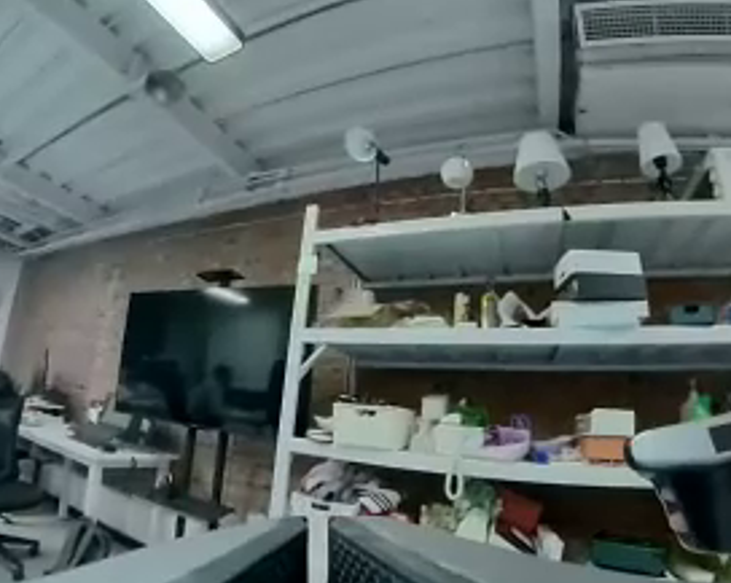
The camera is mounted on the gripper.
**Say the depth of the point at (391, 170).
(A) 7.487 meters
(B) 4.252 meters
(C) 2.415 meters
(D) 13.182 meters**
C

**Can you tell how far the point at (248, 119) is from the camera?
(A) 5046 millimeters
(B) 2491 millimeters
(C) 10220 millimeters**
B

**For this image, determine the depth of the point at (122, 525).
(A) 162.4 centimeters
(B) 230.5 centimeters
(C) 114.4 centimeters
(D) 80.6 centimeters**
B

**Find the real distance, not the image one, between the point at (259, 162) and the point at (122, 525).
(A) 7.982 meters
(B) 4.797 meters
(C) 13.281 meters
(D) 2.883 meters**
D

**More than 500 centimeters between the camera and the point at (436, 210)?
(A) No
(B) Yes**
A

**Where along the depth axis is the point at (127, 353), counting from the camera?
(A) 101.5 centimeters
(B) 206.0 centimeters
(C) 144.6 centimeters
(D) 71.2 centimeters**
B

